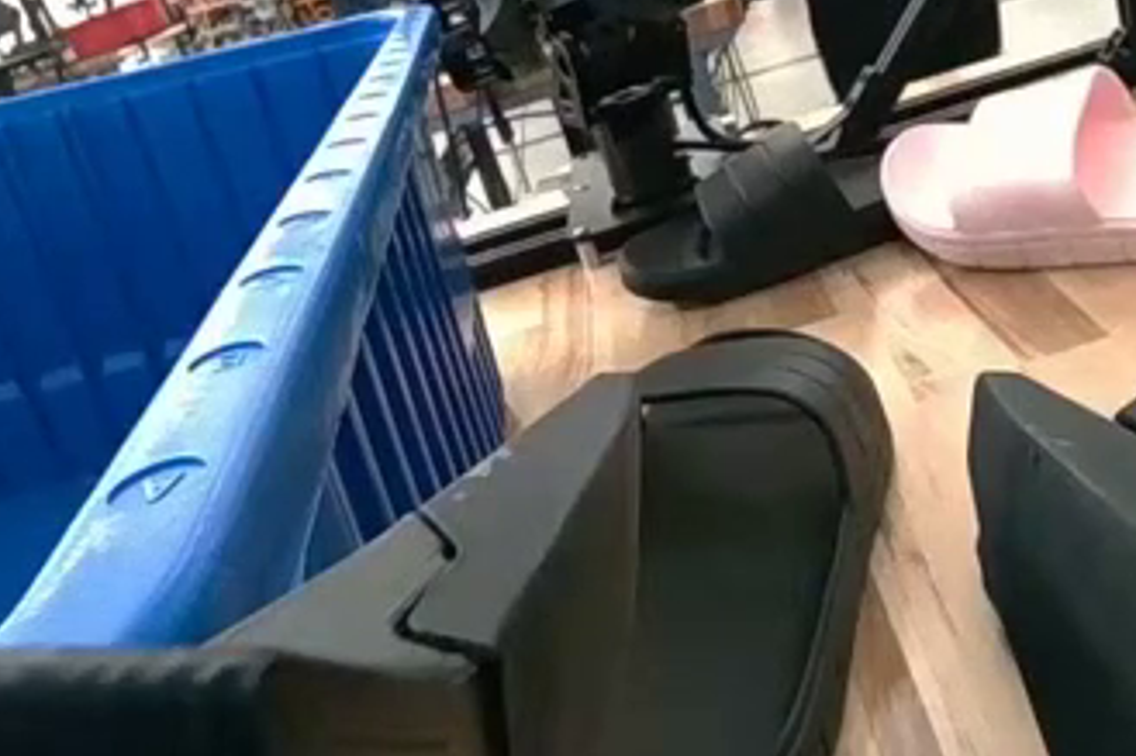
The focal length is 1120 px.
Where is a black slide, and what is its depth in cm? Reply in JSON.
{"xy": [792, 208], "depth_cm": 62.3}
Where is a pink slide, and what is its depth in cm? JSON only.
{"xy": [1068, 181], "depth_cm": 52.2}
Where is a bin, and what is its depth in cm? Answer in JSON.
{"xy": [53, 364], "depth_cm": 57.6}
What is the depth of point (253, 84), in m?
0.557
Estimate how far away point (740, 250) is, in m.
0.620
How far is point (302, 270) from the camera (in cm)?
21.8
